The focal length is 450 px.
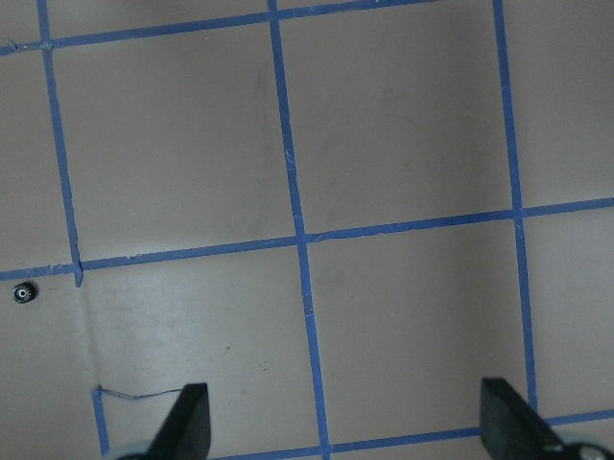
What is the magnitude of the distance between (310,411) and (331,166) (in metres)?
0.273

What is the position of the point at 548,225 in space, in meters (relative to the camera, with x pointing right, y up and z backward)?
(0.261, 0.005, -0.486)

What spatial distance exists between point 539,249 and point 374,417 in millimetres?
260

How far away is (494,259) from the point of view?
1.600ft

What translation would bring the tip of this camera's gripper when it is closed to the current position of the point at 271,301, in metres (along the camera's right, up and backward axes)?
(-0.053, -0.021, -0.330)

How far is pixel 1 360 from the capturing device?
0.494m

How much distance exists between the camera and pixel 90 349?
0.493 meters

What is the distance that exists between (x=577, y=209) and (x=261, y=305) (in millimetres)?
360

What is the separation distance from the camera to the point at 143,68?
18.66 inches

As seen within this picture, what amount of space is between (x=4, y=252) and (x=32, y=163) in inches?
4.06

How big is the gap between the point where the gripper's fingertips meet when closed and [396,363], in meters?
0.357

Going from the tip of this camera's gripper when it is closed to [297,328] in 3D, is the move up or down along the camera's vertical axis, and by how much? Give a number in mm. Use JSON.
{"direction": "down", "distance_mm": 51}

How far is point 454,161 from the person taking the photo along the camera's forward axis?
0.481 metres

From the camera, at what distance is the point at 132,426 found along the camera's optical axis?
499 millimetres

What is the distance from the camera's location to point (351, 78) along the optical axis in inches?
18.70

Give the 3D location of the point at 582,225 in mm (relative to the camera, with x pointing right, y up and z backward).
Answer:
(299, 5, -486)

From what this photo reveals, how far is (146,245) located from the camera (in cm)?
48.6

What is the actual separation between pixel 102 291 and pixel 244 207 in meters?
0.182

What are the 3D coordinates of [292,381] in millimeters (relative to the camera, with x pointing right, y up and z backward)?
(-19, -169, -496)

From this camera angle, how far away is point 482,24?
0.472 metres

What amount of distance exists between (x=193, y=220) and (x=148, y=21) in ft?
0.708

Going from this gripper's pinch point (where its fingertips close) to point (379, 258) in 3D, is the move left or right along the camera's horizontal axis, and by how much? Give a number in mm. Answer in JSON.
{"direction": "right", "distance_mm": 65}
